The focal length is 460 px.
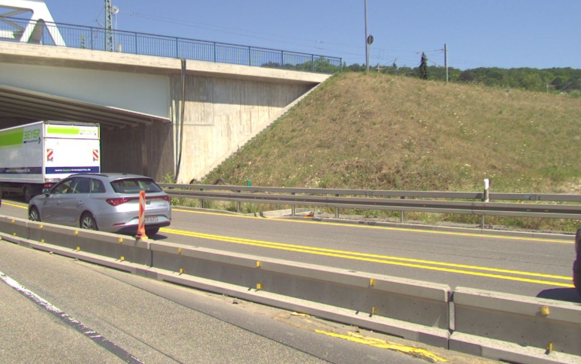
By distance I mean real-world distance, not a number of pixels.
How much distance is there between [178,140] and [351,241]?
19.3 metres

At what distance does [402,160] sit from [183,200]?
1322 cm

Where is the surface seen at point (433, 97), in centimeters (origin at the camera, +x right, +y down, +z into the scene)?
(918, -535, 3099)

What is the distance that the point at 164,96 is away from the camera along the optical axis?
27225 millimetres

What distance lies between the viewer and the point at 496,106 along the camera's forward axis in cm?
3359

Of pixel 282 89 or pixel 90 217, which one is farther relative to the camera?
pixel 282 89

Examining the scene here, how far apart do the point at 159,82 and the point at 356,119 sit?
39.2 ft

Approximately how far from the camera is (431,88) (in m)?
33.7

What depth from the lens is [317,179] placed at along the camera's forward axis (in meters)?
20.0

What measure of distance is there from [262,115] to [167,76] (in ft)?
22.6

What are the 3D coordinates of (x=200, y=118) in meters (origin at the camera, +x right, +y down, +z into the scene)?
(-5.61, -3.84, 27.92)

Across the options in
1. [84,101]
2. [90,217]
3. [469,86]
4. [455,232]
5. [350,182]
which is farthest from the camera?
[469,86]

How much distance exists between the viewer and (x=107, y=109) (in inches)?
989

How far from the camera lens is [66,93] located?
2403 cm

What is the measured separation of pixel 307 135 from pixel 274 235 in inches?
593

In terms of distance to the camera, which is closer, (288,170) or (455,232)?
(455,232)

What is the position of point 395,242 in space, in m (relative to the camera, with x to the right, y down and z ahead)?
(2.16, 1.22, 9.99)

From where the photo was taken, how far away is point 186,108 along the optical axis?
27433 mm

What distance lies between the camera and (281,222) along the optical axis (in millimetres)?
13863

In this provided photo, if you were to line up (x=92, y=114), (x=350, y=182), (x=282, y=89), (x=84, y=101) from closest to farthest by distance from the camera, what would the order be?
(x=350, y=182) < (x=84, y=101) < (x=92, y=114) < (x=282, y=89)

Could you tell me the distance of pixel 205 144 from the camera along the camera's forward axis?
28170 mm

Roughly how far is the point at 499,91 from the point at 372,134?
21391 mm
